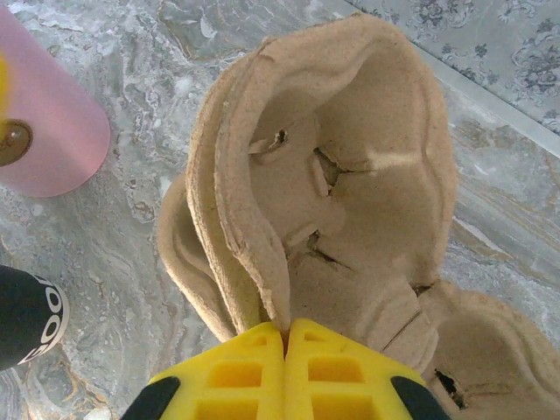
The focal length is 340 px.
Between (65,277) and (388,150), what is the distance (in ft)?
0.90

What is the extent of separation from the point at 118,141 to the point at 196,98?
0.08 metres

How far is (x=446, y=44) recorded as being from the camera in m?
0.34

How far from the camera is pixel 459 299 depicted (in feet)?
0.50

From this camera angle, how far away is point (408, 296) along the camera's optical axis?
14.3 cm

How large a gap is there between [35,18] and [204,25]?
17.7 centimetres

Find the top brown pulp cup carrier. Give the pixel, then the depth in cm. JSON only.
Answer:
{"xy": [350, 174], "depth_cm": 14.9}

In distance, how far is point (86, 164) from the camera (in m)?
0.29

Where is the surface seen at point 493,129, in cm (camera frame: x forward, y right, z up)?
(31.3, 19.6, 7.4)

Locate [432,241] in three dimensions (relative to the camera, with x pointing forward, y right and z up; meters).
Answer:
(0.144, 0.064, -0.013)

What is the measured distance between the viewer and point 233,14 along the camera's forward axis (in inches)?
13.86

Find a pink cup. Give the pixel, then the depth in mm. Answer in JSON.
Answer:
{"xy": [44, 131], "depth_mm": 236}

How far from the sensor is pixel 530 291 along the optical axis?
27.2 centimetres

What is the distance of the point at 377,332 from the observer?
134mm

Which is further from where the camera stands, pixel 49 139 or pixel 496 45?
pixel 496 45

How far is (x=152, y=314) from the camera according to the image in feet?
0.88

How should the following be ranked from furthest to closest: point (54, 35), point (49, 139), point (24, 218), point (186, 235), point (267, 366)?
point (54, 35)
point (24, 218)
point (49, 139)
point (186, 235)
point (267, 366)

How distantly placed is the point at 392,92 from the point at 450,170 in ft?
0.13

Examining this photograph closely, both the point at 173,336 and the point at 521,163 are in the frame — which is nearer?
the point at 173,336
